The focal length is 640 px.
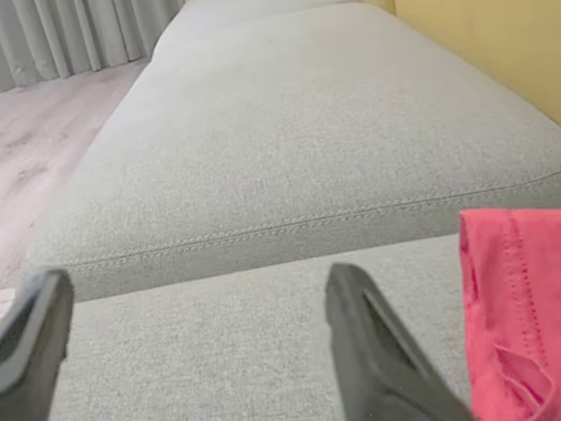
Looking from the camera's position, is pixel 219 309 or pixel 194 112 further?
pixel 194 112

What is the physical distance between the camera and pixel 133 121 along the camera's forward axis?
868 millimetres

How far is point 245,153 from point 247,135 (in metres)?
0.046

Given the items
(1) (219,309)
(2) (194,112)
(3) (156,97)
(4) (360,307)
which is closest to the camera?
(4) (360,307)

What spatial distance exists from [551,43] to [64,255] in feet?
1.767

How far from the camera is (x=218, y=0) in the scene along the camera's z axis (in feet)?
6.882

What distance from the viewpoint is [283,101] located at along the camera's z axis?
767mm

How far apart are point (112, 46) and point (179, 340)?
136.54 inches

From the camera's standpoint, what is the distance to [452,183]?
1.825ft

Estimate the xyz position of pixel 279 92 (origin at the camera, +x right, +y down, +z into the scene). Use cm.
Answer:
(-0.3, -14.6, 80.2)

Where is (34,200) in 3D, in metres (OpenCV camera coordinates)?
(-0.701, -0.031, 1.736)

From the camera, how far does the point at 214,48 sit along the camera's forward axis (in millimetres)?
1203

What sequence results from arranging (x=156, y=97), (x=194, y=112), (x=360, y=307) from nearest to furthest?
(x=360, y=307), (x=194, y=112), (x=156, y=97)

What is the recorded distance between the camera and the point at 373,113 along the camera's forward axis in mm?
678

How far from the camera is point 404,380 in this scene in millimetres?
83

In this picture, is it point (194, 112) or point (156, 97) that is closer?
point (194, 112)

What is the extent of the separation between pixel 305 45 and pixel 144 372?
2.685ft

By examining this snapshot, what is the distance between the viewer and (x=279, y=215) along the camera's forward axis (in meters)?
0.560

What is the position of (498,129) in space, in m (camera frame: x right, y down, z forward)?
(0.196, -0.073, 0.615)

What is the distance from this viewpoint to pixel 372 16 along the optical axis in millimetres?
1249

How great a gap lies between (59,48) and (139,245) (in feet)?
10.867

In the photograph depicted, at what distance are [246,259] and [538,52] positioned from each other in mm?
417

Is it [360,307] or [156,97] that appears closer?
[360,307]
